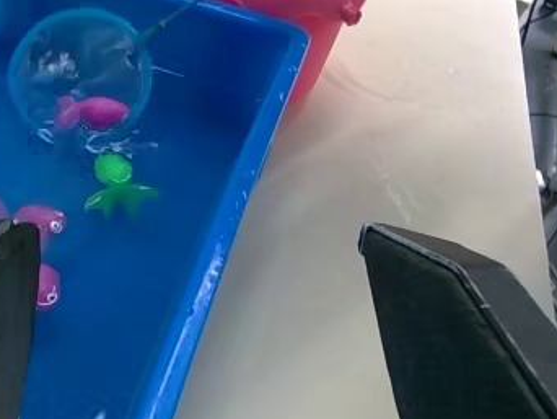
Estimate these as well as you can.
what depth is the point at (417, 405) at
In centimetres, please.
The camera sees the point at (417, 405) at a depth of 8.5 cm.
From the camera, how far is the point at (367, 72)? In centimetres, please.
The camera sees the point at (367, 72) at a depth of 50.1 cm.
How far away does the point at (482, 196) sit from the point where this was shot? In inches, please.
The z-distance from the camera to the point at (482, 196) is 17.0 in.
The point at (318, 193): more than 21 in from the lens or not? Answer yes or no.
no
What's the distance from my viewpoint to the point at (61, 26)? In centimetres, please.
In camera coordinates, the point at (61, 26) has a depth of 33.2 cm.
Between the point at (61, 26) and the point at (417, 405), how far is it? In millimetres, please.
A straight line from the point at (417, 405) to the point at (61, 26) would be 308 mm long.
